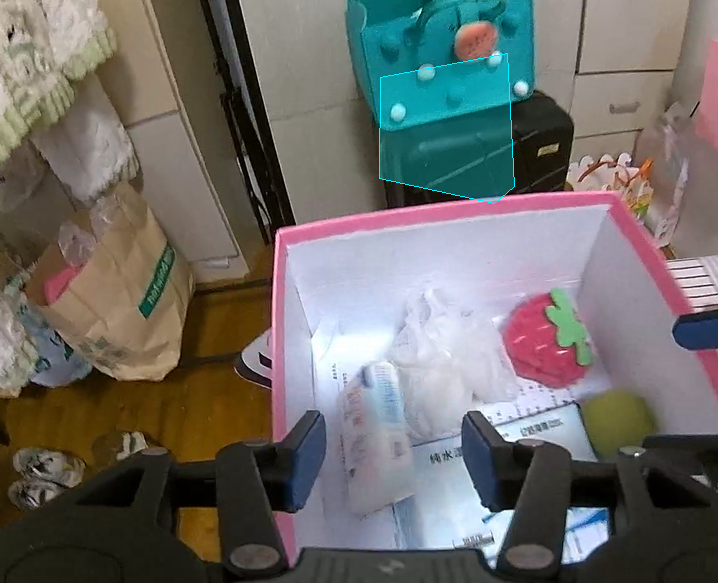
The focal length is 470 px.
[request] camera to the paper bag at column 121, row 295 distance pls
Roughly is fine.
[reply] I'd estimate 81 cm.
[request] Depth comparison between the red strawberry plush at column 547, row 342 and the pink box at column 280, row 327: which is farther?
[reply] My answer is the red strawberry plush.
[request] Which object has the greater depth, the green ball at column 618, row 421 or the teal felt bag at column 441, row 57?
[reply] The teal felt bag sits farther back.
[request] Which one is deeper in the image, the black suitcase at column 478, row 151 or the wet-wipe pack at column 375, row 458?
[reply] The black suitcase, I'd say.
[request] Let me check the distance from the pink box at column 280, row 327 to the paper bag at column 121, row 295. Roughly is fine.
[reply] The distance is about 72 cm.
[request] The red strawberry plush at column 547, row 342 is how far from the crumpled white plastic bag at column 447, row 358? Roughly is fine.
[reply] Roughly 7 cm in a straight line.
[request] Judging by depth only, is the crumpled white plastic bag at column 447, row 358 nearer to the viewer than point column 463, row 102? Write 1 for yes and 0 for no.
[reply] 1
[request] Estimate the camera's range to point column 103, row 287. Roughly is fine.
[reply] Estimated at 77 cm.
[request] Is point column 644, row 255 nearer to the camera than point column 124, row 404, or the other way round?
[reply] Point column 644, row 255.
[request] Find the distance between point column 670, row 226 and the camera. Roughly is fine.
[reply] The depth is 111 cm.
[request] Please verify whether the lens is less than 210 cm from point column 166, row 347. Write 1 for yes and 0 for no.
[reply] 1
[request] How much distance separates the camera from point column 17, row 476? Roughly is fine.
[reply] The camera is 94 cm from point column 17, row 476.
